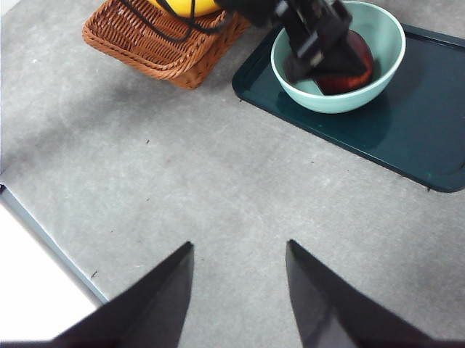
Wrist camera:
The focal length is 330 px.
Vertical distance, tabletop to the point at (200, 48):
62 mm
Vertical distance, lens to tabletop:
297 mm
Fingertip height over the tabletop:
178 mm
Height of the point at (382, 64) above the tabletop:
33 mm
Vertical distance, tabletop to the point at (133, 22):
30 mm
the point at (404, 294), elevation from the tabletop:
0 mm
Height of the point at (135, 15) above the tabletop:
35 mm
